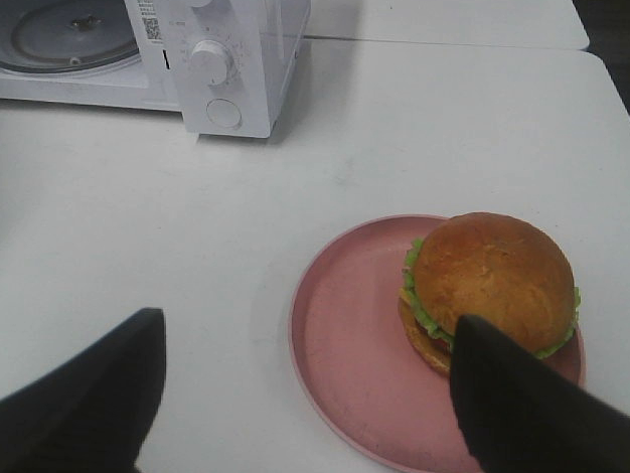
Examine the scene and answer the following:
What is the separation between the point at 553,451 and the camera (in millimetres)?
81

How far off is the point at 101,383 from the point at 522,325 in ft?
0.899

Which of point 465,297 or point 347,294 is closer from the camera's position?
point 465,297

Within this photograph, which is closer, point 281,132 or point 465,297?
point 465,297

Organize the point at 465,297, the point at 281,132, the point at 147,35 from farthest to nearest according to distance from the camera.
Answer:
the point at 281,132
the point at 147,35
the point at 465,297

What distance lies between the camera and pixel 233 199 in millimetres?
497

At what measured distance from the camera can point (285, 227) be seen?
0.472m

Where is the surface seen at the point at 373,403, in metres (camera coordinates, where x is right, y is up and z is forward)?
(0.041, -0.116, 0.358)

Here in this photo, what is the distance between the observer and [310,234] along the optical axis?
0.466 m

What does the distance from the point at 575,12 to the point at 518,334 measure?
2.038ft

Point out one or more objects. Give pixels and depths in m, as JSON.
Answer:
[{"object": "pink plate", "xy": [355, 355], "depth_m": 0.381}, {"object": "burger", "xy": [490, 281], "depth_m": 0.308}]

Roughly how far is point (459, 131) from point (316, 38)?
26.5cm

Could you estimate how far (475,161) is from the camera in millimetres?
525

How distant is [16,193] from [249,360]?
310mm

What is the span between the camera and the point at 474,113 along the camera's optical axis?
1.893 ft

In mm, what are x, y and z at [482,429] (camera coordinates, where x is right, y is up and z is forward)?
(35, -40, 107)

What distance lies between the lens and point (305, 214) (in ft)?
1.582

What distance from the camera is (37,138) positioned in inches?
22.27
